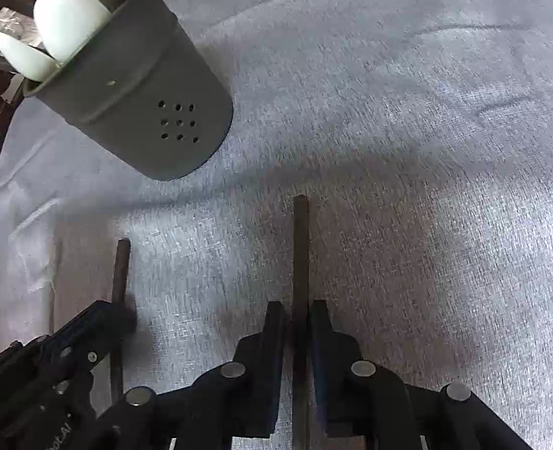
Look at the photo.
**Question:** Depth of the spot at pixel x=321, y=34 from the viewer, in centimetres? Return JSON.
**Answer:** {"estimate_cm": 18.6}

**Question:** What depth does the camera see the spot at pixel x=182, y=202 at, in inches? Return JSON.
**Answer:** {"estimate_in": 6.8}

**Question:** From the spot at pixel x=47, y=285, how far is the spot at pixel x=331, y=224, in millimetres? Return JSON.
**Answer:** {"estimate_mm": 229}

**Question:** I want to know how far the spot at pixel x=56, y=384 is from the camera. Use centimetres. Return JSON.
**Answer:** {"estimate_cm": 8.1}

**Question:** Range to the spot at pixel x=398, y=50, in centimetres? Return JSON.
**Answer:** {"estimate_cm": 16.1}

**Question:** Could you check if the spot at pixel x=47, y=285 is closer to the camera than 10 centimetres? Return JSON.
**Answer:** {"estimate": false}

